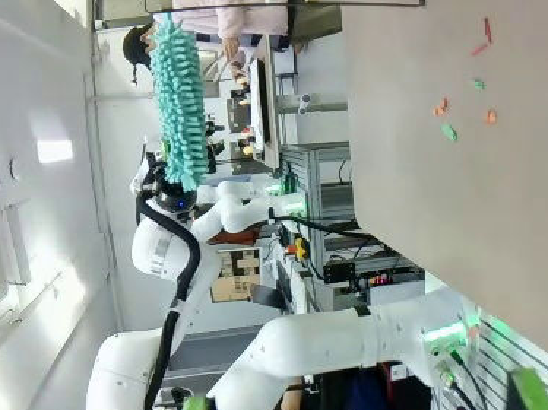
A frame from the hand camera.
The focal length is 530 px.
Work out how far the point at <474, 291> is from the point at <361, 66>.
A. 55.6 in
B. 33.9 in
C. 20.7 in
C
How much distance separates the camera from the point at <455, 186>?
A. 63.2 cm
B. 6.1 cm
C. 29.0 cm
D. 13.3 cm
A
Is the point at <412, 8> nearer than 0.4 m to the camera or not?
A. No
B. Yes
A
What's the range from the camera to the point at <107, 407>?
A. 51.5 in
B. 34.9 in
B
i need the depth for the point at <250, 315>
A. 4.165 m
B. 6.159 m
B
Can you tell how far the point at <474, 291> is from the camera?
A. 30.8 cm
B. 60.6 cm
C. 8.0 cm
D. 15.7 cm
B
